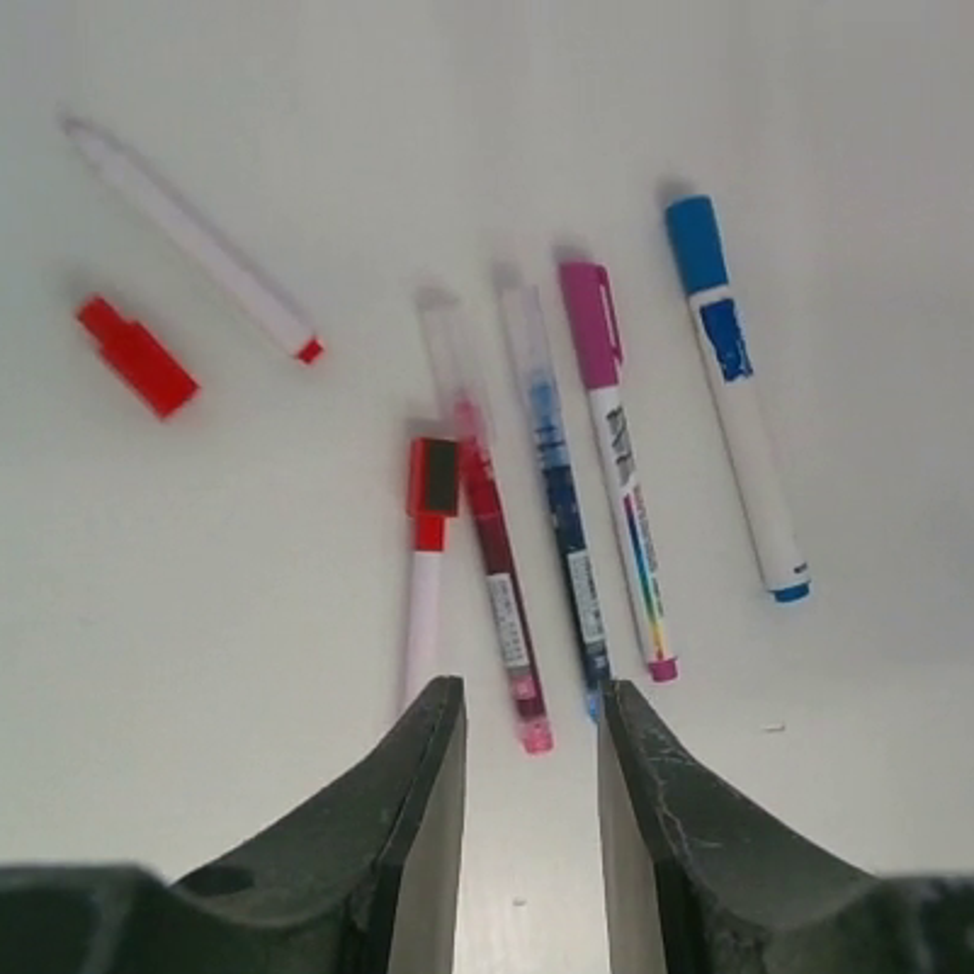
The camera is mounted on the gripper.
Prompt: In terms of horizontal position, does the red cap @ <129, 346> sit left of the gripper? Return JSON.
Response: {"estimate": true}

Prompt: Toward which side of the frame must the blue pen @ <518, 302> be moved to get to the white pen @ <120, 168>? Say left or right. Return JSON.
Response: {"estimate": "left"}

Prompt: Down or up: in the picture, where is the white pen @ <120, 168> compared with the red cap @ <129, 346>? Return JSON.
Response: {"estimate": "up"}

